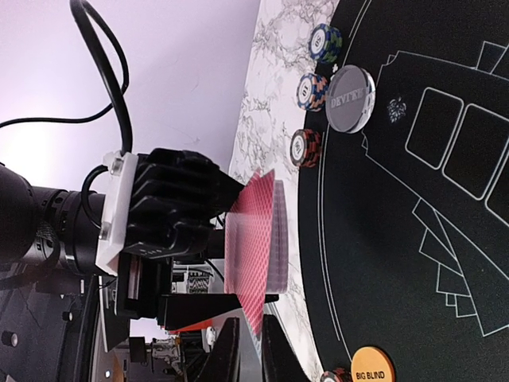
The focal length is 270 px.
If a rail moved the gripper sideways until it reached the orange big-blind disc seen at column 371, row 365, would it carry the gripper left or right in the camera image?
right
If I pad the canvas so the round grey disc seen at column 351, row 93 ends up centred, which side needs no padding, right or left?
left
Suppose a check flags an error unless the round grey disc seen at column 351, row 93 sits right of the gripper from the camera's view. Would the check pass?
yes
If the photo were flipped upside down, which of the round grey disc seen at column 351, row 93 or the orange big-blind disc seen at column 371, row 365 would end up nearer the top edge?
the orange big-blind disc
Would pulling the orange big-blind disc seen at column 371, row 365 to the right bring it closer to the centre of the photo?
no
